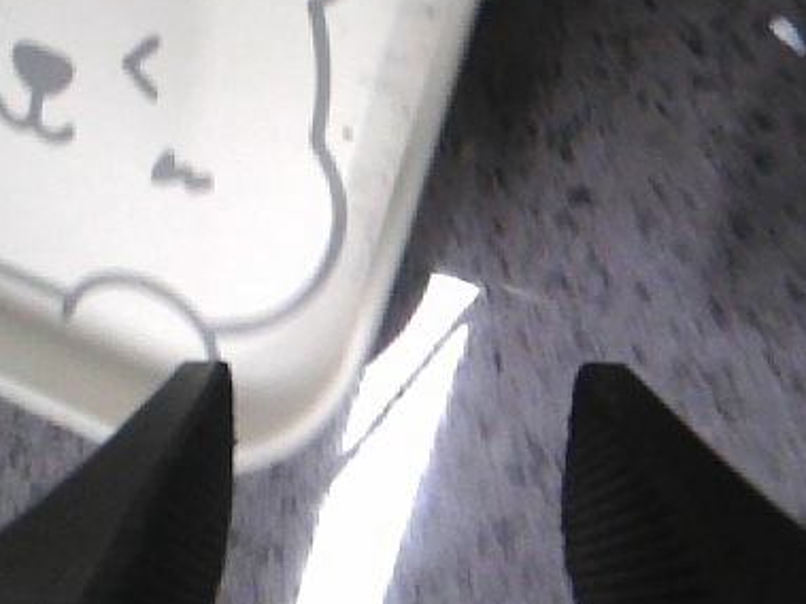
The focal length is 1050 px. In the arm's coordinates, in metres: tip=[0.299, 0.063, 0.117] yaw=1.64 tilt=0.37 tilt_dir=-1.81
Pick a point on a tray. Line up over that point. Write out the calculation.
Tray: pixel (96, 45)
Spot straight below the gripper: (504, 307)
Gap right in the picture ≈ -0.069 m
Gap up in the picture ≈ 0.036 m
Picture right, in the arm's axes = (cos(yaw), sin(yaw)) = (cos(1.64), sin(1.64)) = (-0.069, 0.998)
Picture up, in the arm's axes = (-sin(yaw), cos(yaw)) = (-0.998, -0.069)
Move = gap right × picture right + gap up × picture up = -0.069 × (-0.069, 0.998) + 0.036 × (-0.998, -0.069) = (-0.031, -0.071) m
Target = tip + move = (0.299, 0.063) + (-0.031, -0.071) = (0.268, -0.008) m
Distance to move = √((-0.031)² + (-0.071)²) = 0.077 m
Lined up before moving (within 0.02 m)? 0.077 ≥ 0.02, so no
